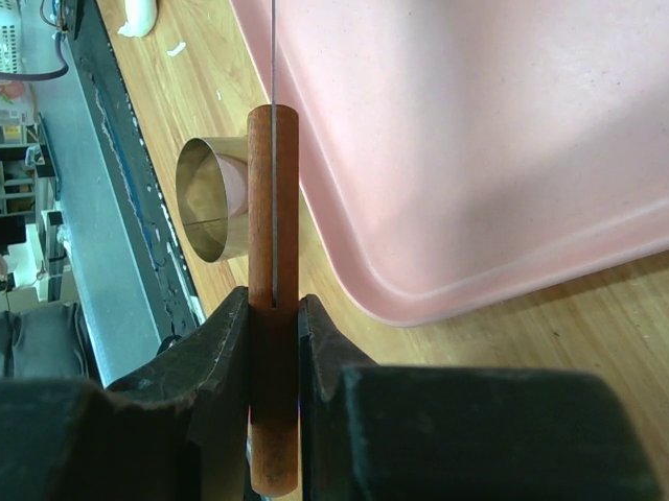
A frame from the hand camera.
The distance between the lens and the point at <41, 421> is 3.1cm.
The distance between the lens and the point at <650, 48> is 10.7cm.
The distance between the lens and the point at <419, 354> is 18.0cm.
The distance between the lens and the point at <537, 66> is 12.6cm.
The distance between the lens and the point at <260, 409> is 11.8cm.
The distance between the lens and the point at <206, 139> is 21.6cm.
